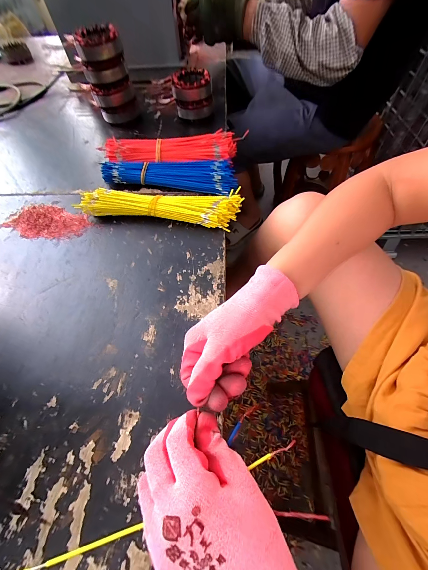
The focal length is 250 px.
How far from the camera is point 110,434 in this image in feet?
0.857

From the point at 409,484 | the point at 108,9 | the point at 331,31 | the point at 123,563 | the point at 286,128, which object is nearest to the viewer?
the point at 123,563

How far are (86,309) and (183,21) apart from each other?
794 millimetres

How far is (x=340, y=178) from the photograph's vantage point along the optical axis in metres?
0.932

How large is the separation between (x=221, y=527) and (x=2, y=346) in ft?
1.092

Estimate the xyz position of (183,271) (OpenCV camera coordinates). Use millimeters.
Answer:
(-45, -19, 362)

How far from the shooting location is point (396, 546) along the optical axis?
11.04 inches

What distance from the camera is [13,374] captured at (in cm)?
30.0

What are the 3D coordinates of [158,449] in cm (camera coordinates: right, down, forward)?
(-4.2, 12.5, 18.7)

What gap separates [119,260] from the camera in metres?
0.381

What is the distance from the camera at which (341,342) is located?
1.309ft

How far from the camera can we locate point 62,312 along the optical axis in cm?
33.9

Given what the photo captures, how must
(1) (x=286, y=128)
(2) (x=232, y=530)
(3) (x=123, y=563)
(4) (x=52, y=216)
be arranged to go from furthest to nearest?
(1) (x=286, y=128) > (4) (x=52, y=216) > (3) (x=123, y=563) > (2) (x=232, y=530)

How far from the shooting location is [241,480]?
0.588ft

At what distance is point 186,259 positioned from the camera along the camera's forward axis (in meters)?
0.373

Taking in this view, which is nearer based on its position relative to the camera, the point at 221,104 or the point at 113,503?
the point at 113,503

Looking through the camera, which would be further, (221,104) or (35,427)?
(221,104)

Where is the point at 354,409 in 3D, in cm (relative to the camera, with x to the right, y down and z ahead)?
(21.6, 19.2, 37.9)

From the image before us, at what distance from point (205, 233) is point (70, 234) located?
22.8 cm

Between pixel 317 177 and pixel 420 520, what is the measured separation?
1.267 m

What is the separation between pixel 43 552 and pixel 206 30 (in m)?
0.915

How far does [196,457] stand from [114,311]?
0.731 feet
